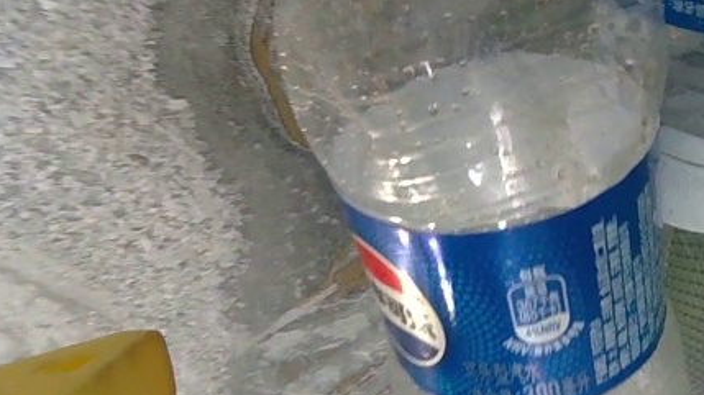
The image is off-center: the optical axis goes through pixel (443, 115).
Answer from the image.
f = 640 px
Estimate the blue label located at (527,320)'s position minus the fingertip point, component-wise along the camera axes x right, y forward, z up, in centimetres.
[1.2, 0.3, 0.4]
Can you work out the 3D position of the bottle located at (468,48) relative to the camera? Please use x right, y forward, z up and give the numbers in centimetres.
[0.3, 8.3, 0.9]
